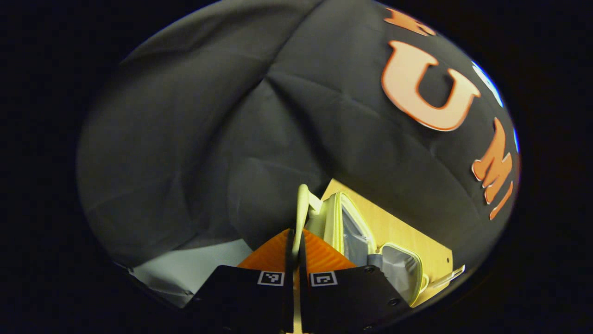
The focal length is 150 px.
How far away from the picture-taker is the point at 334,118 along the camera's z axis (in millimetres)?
390

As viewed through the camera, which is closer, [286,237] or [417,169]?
[286,237]

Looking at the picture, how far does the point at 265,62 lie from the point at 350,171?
47.8 cm

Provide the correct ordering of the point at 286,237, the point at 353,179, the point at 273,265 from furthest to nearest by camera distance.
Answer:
the point at 353,179, the point at 286,237, the point at 273,265

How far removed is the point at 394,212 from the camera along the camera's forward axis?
0.454 metres

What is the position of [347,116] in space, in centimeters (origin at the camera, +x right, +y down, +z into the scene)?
(14.2, -16.8, 37.1)

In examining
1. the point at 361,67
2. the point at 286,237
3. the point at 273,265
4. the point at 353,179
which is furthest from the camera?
the point at 353,179

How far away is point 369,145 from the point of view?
15.21 inches

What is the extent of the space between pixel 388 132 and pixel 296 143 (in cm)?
28.6

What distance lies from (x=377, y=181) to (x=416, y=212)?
9.55 inches

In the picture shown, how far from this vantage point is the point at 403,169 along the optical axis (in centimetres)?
36.9

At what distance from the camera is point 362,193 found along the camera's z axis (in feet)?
1.584

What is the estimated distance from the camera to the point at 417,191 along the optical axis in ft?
1.225

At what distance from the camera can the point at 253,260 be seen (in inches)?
3.02

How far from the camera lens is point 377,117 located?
13.14 inches

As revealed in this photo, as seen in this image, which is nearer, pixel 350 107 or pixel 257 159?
pixel 350 107

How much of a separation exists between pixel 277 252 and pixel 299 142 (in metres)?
0.414

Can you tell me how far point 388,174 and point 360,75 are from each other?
1.116ft

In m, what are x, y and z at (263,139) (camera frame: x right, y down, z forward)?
(-0.102, -0.107, 0.454)

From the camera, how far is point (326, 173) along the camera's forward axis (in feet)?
1.658

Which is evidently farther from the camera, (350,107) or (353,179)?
(353,179)

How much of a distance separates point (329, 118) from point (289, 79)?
0.584 feet

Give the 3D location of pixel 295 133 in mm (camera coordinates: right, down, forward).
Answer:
(-1, -128, 454)
